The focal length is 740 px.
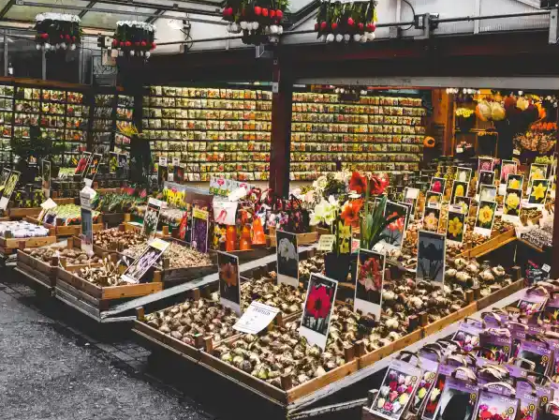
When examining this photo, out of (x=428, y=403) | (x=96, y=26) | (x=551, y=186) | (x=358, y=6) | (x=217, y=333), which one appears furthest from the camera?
(x=96, y=26)

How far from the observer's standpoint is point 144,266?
23.2ft

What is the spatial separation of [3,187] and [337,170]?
268 inches

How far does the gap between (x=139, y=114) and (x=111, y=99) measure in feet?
2.13

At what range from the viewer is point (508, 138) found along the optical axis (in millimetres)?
13816

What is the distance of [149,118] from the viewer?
1553cm

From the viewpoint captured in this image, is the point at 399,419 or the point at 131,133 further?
the point at 131,133

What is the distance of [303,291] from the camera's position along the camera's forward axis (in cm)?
643

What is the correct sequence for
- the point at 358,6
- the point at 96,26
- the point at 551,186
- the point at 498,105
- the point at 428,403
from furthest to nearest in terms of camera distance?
1. the point at 96,26
2. the point at 498,105
3. the point at 551,186
4. the point at 358,6
5. the point at 428,403

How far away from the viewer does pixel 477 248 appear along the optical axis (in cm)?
828

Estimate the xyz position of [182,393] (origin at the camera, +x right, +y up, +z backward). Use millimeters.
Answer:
(-757, -1423, -5827)

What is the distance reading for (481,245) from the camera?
8353mm

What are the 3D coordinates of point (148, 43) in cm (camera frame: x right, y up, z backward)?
(-191, 243, -1081)

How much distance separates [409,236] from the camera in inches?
335

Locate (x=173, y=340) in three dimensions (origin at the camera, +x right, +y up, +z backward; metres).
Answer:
(-0.82, -1.01, -5.77)

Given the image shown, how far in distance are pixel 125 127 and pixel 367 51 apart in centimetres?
707

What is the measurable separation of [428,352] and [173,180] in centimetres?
737

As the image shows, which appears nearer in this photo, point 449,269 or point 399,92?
point 449,269

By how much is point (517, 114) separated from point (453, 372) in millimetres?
8934

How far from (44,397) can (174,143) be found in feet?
32.9

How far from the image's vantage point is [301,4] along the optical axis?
405 inches

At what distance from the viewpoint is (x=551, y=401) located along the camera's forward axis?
3.54 m

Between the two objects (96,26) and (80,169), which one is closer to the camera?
(80,169)
